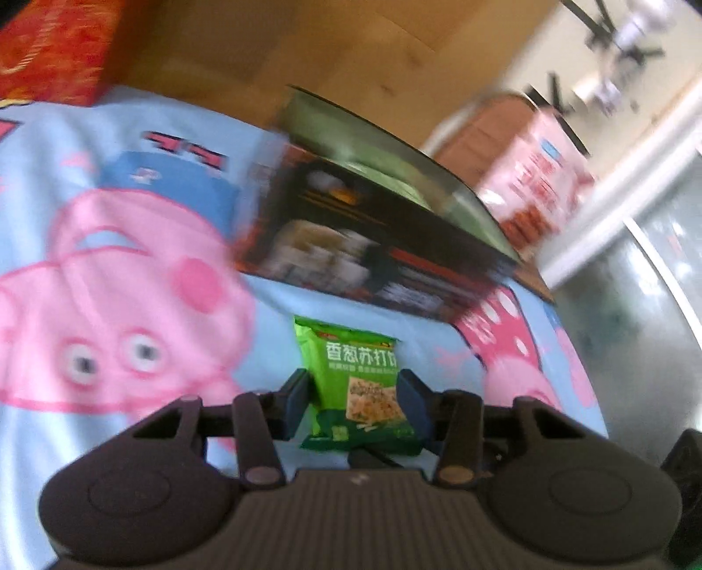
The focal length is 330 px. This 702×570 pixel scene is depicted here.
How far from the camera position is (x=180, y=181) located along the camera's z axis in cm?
19.2

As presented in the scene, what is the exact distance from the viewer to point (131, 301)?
0.129 meters

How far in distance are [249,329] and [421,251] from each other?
11.0 centimetres

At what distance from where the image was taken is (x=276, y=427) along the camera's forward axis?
9.6 centimetres

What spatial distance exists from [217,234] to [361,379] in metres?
0.122

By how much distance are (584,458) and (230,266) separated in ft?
0.604

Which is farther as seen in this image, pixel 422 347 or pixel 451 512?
pixel 422 347

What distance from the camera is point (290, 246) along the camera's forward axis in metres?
0.172

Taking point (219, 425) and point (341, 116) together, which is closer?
point (219, 425)

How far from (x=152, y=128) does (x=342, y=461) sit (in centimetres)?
28.6

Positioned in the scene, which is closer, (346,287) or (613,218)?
(346,287)

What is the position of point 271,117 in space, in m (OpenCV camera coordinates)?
(-0.106, -0.224, 0.342)

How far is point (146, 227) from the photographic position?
0.156 meters

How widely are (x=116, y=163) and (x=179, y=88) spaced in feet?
0.618

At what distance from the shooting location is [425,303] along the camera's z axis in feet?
0.796

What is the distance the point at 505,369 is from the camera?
29.3 cm

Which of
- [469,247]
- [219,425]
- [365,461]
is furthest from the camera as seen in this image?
[469,247]

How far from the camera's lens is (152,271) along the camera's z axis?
144 mm

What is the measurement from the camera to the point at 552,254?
0.645 meters

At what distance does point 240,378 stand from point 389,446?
0.081 metres

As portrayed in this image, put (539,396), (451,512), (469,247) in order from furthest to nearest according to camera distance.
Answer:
(539,396), (469,247), (451,512)

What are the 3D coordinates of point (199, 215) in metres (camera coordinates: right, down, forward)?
(-0.102, -0.056, 0.186)

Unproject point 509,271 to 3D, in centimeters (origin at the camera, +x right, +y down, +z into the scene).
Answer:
(11.6, -2.4, 23.4)
